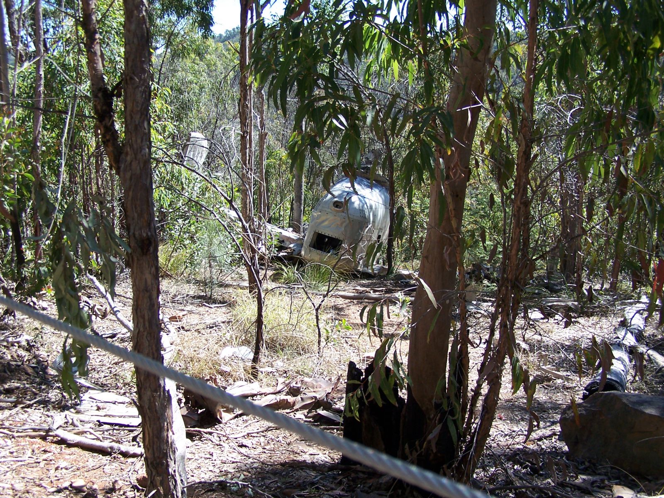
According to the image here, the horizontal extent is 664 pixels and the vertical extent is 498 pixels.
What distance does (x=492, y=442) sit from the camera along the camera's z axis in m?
4.45

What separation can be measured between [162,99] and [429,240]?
8.44 metres

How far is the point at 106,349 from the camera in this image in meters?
1.35

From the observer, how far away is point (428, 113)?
2594mm

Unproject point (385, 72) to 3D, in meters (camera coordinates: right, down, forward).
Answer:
(0.40, -1.32, 4.18)

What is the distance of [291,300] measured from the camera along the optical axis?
6.95 metres

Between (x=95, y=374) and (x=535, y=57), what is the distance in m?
4.91

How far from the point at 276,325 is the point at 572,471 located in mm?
3758

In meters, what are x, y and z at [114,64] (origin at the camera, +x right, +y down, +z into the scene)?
(-3.66, -3.10, 9.41)

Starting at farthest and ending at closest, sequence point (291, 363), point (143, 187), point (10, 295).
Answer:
point (291, 363) > point (10, 295) > point (143, 187)

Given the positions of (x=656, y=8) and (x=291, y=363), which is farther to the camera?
(x=291, y=363)

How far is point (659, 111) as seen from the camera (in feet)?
13.0

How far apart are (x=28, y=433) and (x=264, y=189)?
11.6 feet

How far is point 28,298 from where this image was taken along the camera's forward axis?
642 centimetres

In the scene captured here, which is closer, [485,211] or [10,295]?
[10,295]

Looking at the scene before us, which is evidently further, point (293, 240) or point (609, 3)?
point (293, 240)

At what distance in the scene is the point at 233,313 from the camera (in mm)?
7445

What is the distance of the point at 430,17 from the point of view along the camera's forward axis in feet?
10.9

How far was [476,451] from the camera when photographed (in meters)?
3.29

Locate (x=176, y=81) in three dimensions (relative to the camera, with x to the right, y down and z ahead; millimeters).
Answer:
(-5704, -6163, 20594)

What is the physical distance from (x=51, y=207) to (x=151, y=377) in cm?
90

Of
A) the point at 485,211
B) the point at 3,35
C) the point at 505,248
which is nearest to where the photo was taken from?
the point at 3,35

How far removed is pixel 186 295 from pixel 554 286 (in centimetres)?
690
